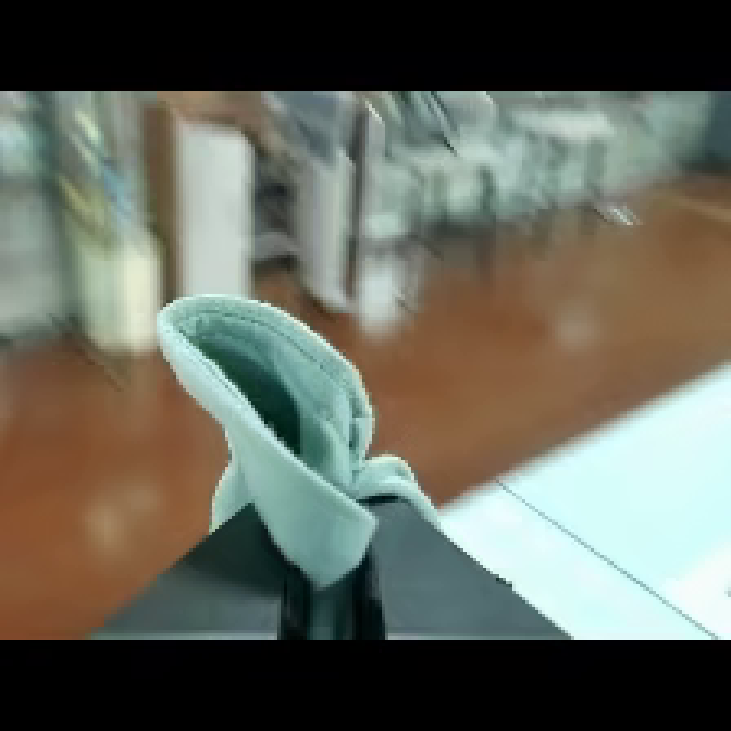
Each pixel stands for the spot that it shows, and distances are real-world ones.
[INFO] est. distance pixel (647, 481) to pixel (536, 559): 27 cm
[INFO] pixel (647, 481) camera range: 117 cm
[INFO] depth at pixel (699, 546): 105 cm
[INFO] pixel (618, 513) z-depth: 110 cm
[INFO] pixel (536, 559) depth: 101 cm
[INFO] pixel (187, 217) depth (from camera): 284 cm
